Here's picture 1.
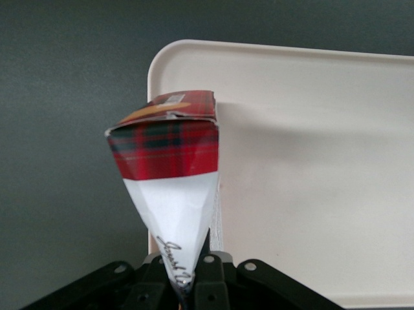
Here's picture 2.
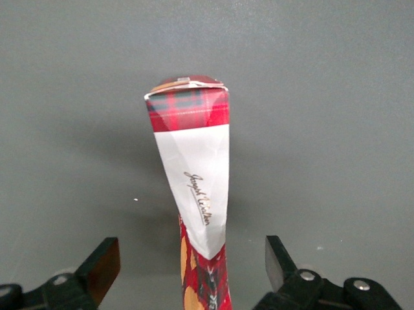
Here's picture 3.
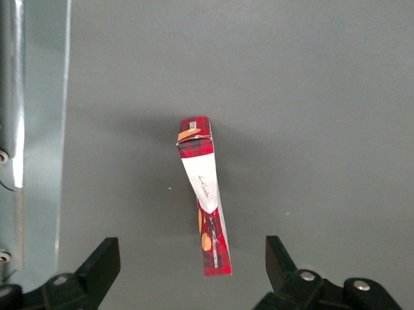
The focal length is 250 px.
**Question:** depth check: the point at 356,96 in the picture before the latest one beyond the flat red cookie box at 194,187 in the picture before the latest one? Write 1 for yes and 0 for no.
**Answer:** 1

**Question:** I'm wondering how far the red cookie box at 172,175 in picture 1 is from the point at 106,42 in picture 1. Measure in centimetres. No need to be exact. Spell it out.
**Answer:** Seventeen centimetres.

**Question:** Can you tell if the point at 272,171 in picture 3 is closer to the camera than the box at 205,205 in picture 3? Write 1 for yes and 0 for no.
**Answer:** 0

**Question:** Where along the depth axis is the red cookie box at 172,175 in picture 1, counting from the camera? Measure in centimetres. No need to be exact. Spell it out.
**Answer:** Nine centimetres.

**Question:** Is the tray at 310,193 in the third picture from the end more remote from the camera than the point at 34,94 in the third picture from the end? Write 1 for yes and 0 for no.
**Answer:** 1

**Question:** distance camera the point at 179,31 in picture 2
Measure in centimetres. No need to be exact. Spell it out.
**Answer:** Twenty-one centimetres.

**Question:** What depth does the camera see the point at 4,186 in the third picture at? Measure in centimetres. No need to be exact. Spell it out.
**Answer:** One hundred six centimetres.

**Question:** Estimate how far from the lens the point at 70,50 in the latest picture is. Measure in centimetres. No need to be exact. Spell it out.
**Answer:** Thirty-four centimetres.

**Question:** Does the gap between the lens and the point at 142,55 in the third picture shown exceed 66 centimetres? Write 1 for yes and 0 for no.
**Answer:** 0

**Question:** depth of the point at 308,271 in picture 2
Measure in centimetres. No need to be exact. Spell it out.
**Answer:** Ten centimetres.

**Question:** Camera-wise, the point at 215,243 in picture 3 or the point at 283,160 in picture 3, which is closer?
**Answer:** The point at 215,243 in picture 3.

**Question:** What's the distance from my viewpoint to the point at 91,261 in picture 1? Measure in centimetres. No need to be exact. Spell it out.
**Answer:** Twenty-five centimetres.

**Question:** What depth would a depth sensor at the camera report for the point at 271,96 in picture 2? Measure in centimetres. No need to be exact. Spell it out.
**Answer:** Twenty-three centimetres.

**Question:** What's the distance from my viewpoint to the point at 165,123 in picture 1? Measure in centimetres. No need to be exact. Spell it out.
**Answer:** Nine centimetres.

